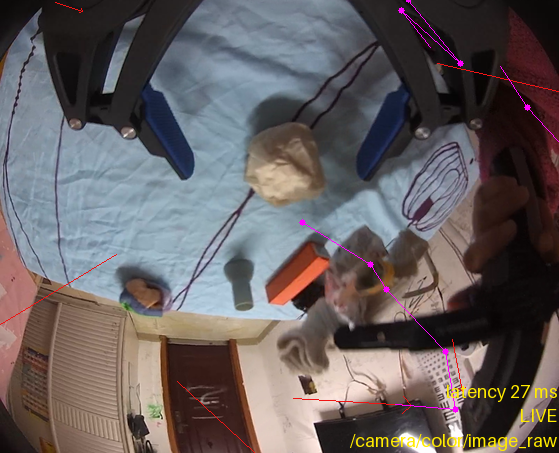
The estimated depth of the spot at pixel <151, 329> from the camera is 183.6cm.
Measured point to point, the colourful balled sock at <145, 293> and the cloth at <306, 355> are 17.2cm apart.
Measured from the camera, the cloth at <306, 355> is 13.1cm away.
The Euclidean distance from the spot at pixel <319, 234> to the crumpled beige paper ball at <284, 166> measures 11.3cm.
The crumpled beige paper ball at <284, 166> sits 11.8cm from the camera.
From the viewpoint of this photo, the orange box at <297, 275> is 22.7cm away.
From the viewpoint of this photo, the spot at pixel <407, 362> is 77.3cm away.
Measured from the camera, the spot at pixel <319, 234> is 21.7cm away.
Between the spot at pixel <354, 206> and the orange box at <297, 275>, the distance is 9.3cm.
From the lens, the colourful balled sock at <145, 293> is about 19.2cm away.
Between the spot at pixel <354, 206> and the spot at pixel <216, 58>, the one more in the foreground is the spot at pixel <216, 58>.
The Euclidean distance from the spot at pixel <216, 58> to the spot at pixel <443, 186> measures 27.7cm.
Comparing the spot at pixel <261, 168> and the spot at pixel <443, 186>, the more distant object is the spot at pixel <443, 186>.
